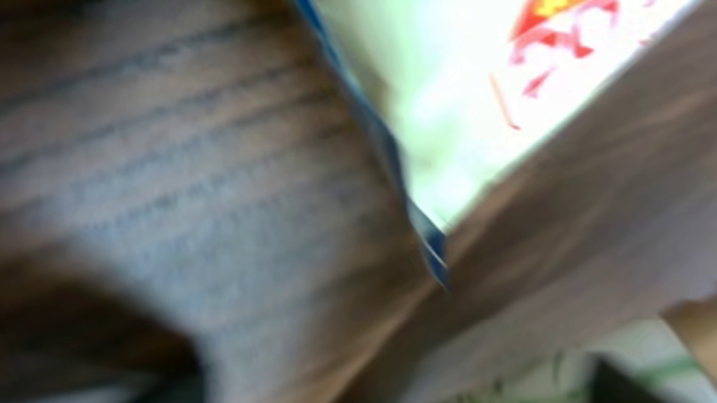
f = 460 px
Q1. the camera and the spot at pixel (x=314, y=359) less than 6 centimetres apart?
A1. No.

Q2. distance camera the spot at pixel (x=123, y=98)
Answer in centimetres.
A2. Around 6.3 centimetres.

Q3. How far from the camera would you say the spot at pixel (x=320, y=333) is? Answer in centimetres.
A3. Around 11.3 centimetres.

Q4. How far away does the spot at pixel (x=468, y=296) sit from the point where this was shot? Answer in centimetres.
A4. Around 14.3 centimetres.

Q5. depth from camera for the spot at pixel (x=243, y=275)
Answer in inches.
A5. Around 3.5 inches.

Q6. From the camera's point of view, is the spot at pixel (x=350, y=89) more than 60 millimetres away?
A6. Yes.

